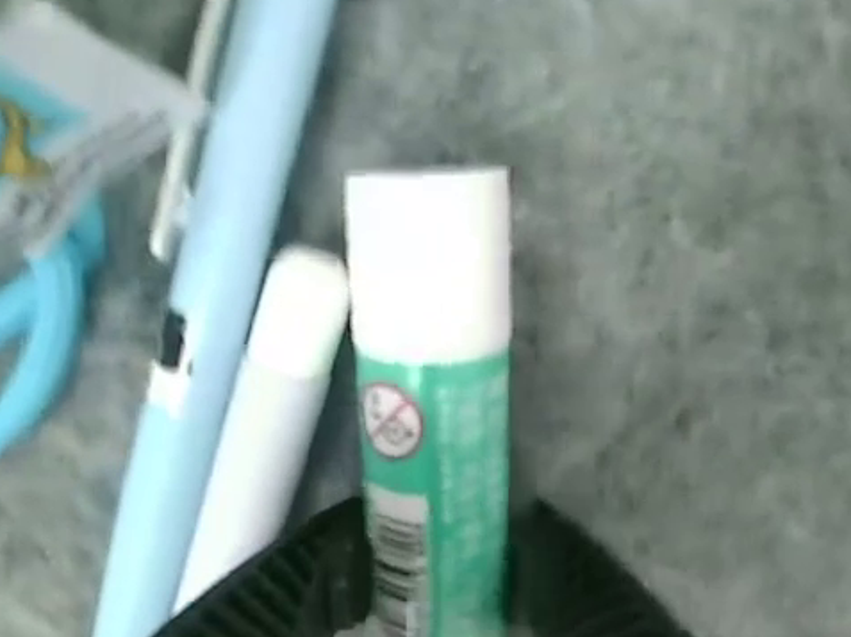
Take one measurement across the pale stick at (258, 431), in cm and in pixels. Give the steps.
Real size ~ 1.2 cm
Edges: (225, 422), (309, 446)
Size in the image = sqrt((309 - 225)**2 + (446 - 422)**2) = 87 px
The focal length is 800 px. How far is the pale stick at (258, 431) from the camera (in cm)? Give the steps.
Distance = focal length * real size / size in the image = 800 * 1.2 / 87 = 11.0 cm
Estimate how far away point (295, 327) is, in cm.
10.4
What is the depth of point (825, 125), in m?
0.10
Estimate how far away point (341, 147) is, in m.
0.10
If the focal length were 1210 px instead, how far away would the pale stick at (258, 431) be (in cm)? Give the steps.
Distance = focal length * real size / size in the image = 1210 * 1.2 / 87 = 16.7 cm
